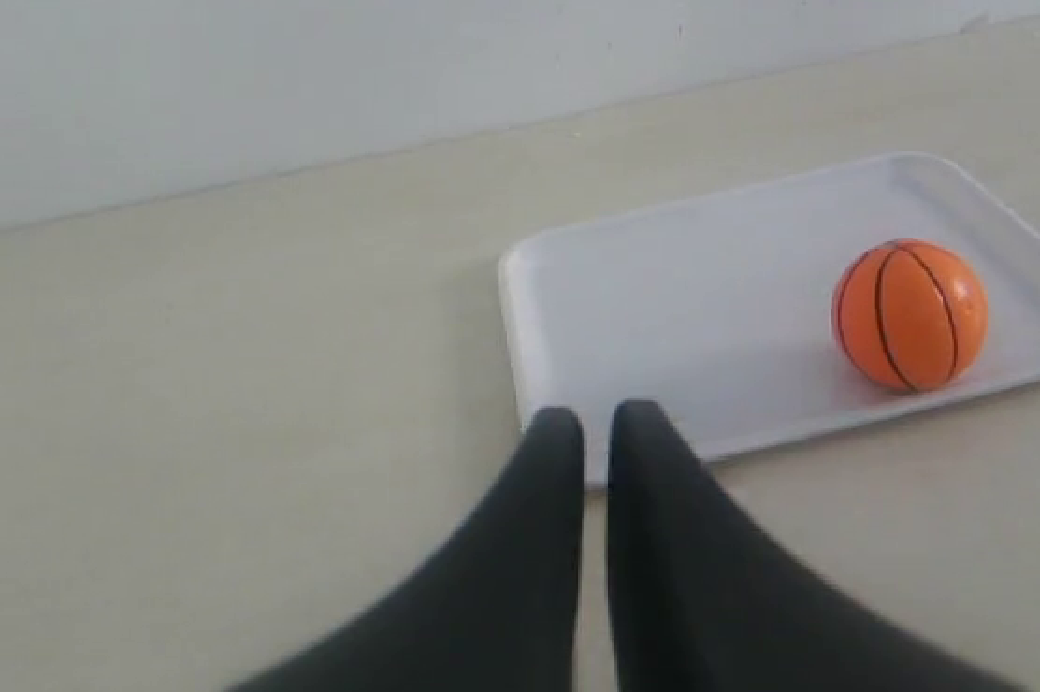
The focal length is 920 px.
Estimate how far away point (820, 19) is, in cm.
68.0
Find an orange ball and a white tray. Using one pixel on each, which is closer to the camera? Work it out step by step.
Orange ball: at (908, 303), depth ≈ 35.7 cm
White tray: at (693, 307), depth ≈ 46.4 cm
Depths: 35.7 < 46.4
Closer: orange ball
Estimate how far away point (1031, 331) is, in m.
0.408
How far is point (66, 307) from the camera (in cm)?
58.0
